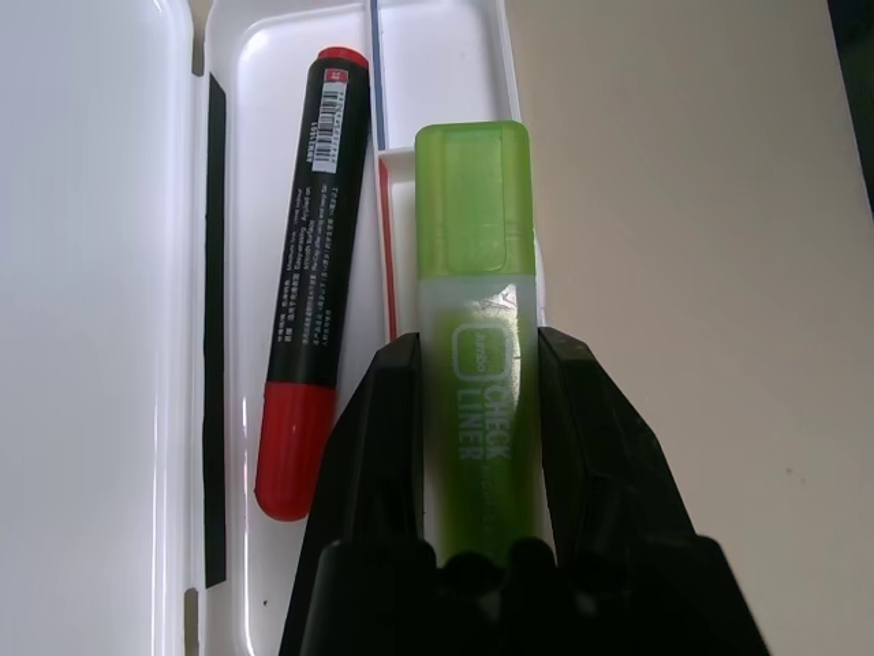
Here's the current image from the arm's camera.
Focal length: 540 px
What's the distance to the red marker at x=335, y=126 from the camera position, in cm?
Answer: 14.4
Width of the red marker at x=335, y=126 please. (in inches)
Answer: 0.7
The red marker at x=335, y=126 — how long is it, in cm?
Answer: 12.5
